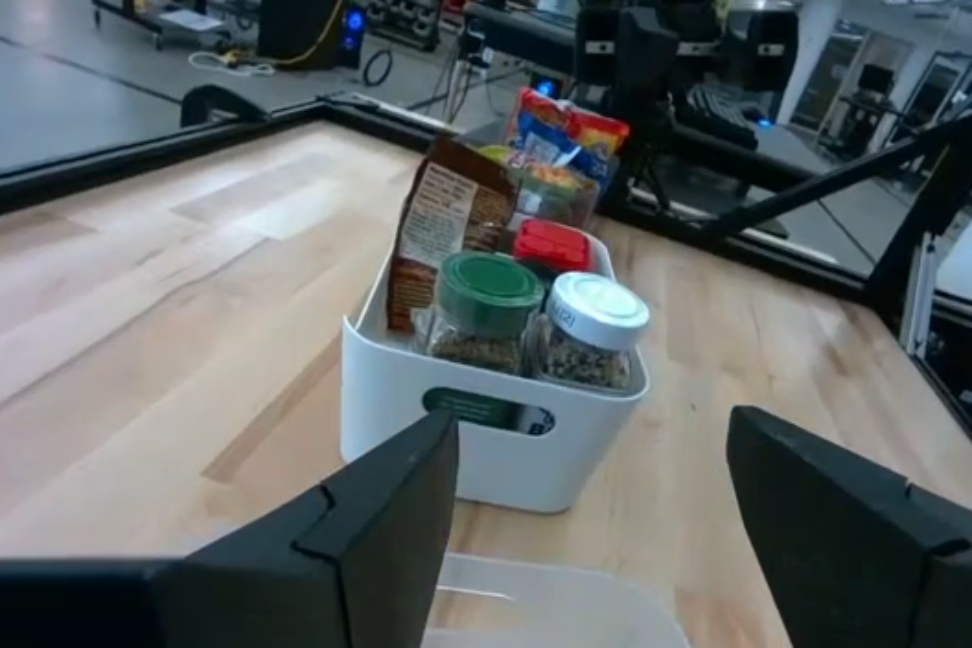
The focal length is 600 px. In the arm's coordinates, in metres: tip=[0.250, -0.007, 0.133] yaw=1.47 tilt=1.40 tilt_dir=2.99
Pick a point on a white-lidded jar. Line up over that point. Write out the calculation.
White-lidded jar: pixel (593, 323)
Spot straight below the gripper: below the picture
Gap right in the picture ≈ 0.023 m
Gap up in the picture ≈ 0.128 m
Picture right, in the arm's axes = (cos(yaw), sin(yaw)) = (cos(1.47), sin(1.47)) = (0.101, 0.995)
Picture up, in the arm's axes = (-sin(yaw), cos(yaw)) = (-0.995, 0.101)
Move = gap right × picture right + gap up × picture up = 0.023 × (0.101, 0.995) + 0.128 × (-0.995, 0.101) = (-0.125, 0.036) m
Target = tip + move = (0.250, -0.007) + (-0.125, 0.036) = (0.125, 0.029) m
Length of the move = √((-0.125)² + 0.036²) = 0.130 m
Lined up before the move (within 0.02 m)? 0.130 ≥ 0.02, so no
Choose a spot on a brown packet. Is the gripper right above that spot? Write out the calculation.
Brown packet: pixel (455, 203)
Spot straight below the gripper: below the picture
Gap right in the picture ≈ -0.050 m
Gap up in the picture ≈ 0.278 m
Picture right, in the arm's axes = (cos(yaw), sin(yaw)) = (cos(1.47), sin(1.47)) = (0.101, 0.995)
Picture up, in the arm's axes = (-sin(yaw), cos(yaw)) = (-0.995, 0.101)
Move = gap right × picture right + gap up × picture up = -0.050 × (0.101, 0.995) + 0.278 × (-0.995, 0.101) = (-0.282, -0.022) m
Target = tip + move = (0.250, -0.007) + (-0.282, -0.022) = (-0.032, -0.029) m
Length of the move = √((-0.282)² + (-0.022)²) = 0.283 m
Lined up (within 0.02 m)? 0.283 ≥ 0.02, so no
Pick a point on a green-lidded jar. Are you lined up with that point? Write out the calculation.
Green-lidded jar: pixel (486, 295)
Spot straight below the gripper: below the picture
Gap right in the picture ≈ -0.022 m
Gap up in the picture ≈ 0.122 m
Picture right, in the arm's axes = (cos(yaw), sin(yaw)) = (cos(1.47), sin(1.47)) = (0.101, 0.995)
Picture up, in the arm's axes = (-sin(yaw), cos(yaw)) = (-0.995, 0.101)
Move = gap right × picture right + gap up × picture up = -0.022 × (0.101, 0.995) + 0.122 × (-0.995, 0.101) = (-0.124, -0.010) m
Target = tip + move = (0.250, -0.007) + (-0.124, -0.010) = (0.126, -0.017) m
Length of the move = √((-0.124)² + (-0.010)²) = 0.124 m
Lined up (within 0.02 m)? 0.124 ≥ 0.02, so no
